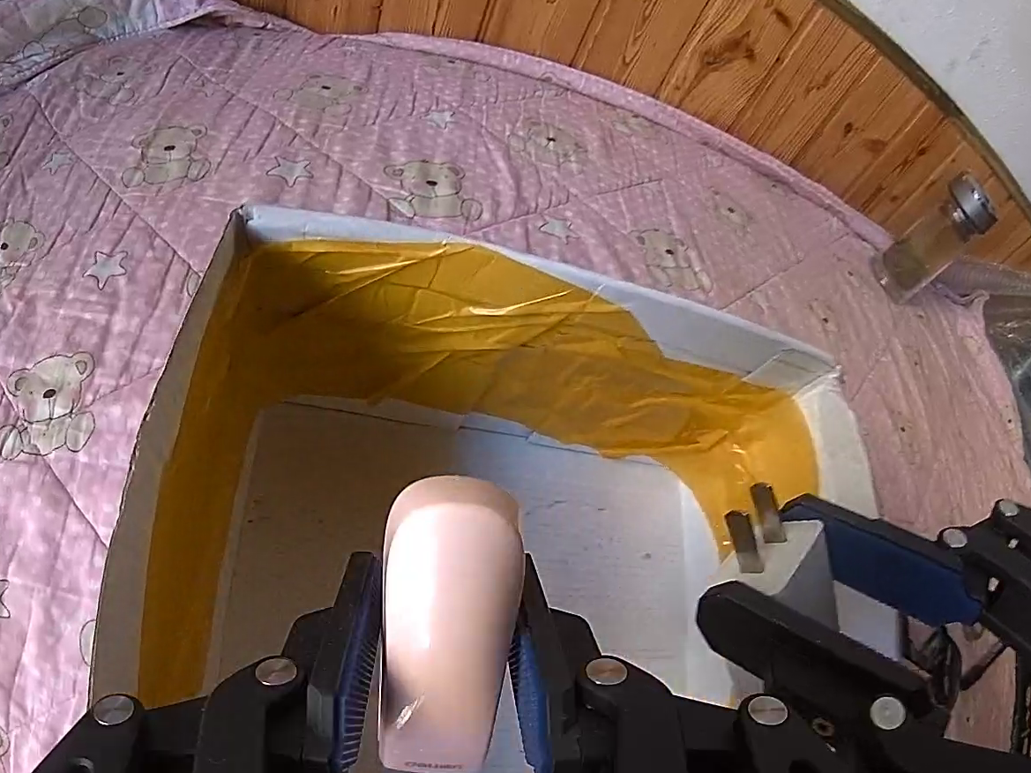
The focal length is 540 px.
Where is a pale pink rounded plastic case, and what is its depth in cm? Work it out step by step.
Location: (448, 608)
Opposite edges: (382, 622), (516, 627)
Apparent span = sqrt((516 - 382)^2 + (627 - 622)^2) = 134 px
True span: about 2.4 cm
Depth = focal length * true span / apparent span = 540 * 2.4 / 134 = 9.7 cm
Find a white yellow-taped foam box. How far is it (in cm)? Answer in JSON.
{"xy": [823, 395], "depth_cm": 17.5}
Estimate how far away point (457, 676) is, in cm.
9.1
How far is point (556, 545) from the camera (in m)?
0.246
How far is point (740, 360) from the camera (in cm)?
18.1
